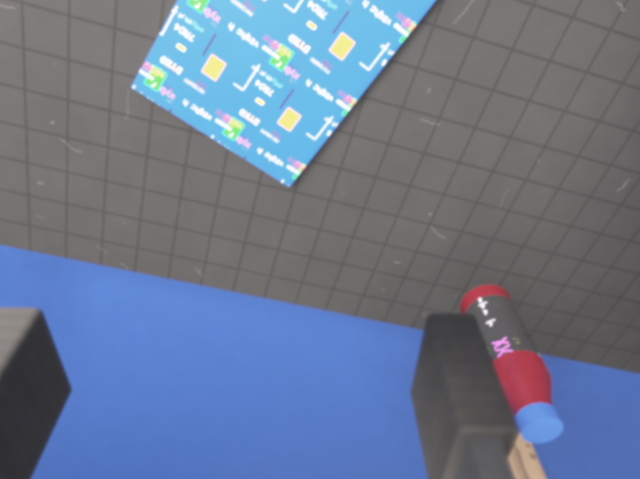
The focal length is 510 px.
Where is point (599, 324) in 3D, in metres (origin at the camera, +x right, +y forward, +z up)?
(0.280, 0.509, -0.085)

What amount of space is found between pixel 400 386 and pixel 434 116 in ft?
4.143

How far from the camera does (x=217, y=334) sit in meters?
1.385

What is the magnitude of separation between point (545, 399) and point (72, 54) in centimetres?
42.4

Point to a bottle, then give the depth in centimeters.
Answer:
(515, 362), 39.8 centimeters

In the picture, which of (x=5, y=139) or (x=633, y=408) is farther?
(x=633, y=408)

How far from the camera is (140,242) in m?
0.442

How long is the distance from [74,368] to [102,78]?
1305 mm

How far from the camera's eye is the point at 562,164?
1.347 ft

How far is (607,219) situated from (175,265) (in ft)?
1.255

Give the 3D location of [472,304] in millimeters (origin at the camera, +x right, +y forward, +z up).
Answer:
(141, 467, -60)

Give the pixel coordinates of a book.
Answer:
(283, 51)

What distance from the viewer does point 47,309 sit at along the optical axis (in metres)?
1.321

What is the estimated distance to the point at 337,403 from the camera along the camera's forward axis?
1555 millimetres

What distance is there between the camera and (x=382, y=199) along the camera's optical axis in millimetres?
424

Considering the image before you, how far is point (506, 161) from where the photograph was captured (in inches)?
16.05

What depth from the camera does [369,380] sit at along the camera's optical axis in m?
1.502
